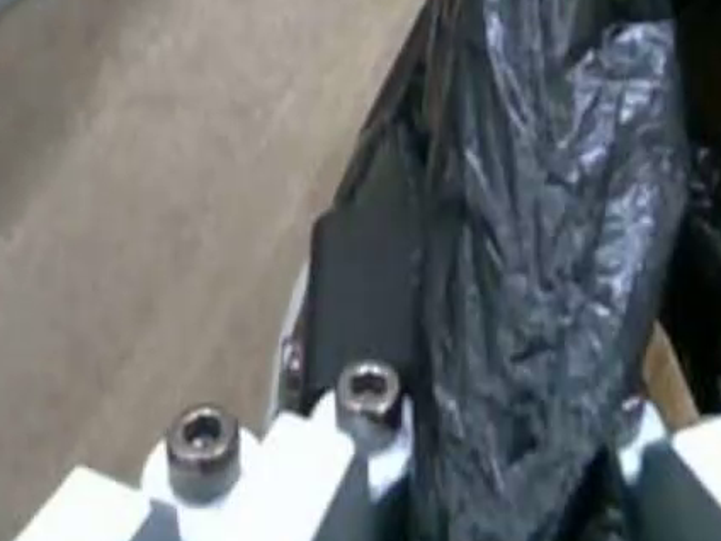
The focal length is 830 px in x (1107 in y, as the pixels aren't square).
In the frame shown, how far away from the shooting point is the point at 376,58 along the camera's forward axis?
1.939ft

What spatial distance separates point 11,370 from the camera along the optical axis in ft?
1.488

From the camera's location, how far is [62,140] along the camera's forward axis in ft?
1.700

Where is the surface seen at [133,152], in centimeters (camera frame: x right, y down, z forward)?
(-14.4, -5.7, 52.4)

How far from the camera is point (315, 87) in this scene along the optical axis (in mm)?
569

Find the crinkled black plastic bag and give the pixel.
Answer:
(548, 143)

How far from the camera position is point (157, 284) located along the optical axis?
1.605 feet

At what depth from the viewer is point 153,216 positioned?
508mm

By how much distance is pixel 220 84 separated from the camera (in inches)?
21.92

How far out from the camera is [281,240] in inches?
20.32

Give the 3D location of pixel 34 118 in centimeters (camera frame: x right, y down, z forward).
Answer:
(-20.6, -7.3, 52.2)

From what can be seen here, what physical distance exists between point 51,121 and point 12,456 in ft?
0.553
